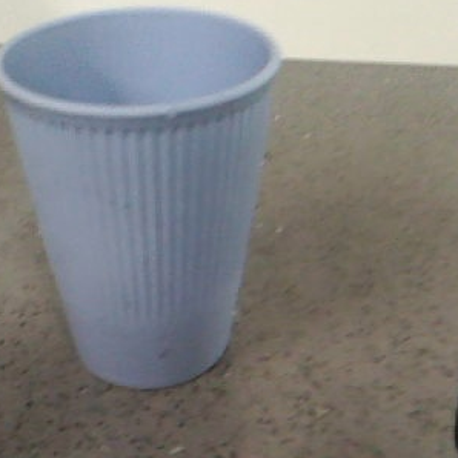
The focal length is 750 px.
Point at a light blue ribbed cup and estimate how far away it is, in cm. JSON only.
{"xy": [162, 183], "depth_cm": 20.3}
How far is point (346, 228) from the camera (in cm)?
33.7
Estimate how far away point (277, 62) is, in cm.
21.3
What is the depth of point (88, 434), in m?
0.239
